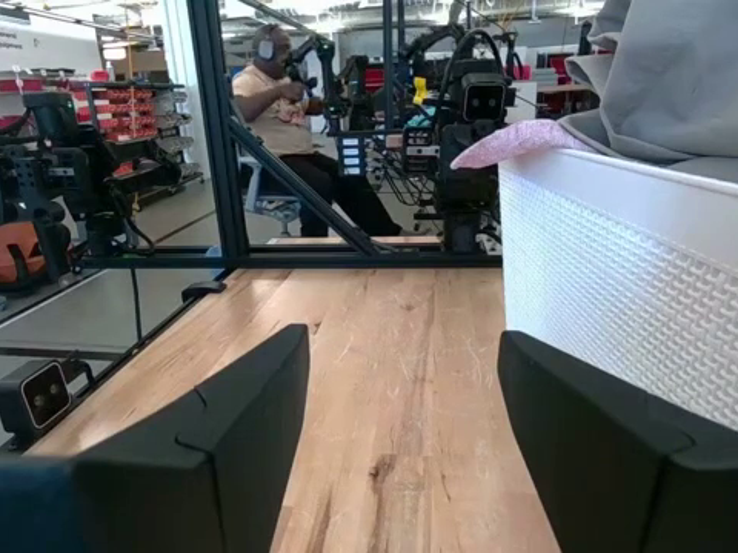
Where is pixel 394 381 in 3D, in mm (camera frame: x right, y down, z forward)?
(24, 101, 477)

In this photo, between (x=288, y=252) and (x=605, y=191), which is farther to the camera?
(x=288, y=252)

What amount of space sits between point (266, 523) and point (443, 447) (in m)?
0.321

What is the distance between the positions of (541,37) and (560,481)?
513.7cm

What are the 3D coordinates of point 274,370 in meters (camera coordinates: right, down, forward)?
(-0.016, 0.016, 0.084)

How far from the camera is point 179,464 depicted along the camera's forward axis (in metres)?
0.054

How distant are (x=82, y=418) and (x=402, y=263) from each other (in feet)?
1.695

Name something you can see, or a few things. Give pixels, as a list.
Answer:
- person (272, 92)

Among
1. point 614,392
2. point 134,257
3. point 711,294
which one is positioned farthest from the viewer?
point 134,257

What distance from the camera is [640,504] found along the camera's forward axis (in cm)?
6.4

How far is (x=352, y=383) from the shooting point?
480 mm

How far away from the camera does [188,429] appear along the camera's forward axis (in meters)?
0.063

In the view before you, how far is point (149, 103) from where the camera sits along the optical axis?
468.7 centimetres

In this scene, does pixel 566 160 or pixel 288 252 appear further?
pixel 288 252

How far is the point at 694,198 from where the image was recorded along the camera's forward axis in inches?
6.77

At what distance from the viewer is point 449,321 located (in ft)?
1.980

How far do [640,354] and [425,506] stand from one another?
0.180 metres

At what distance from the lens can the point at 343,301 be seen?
68.0 centimetres
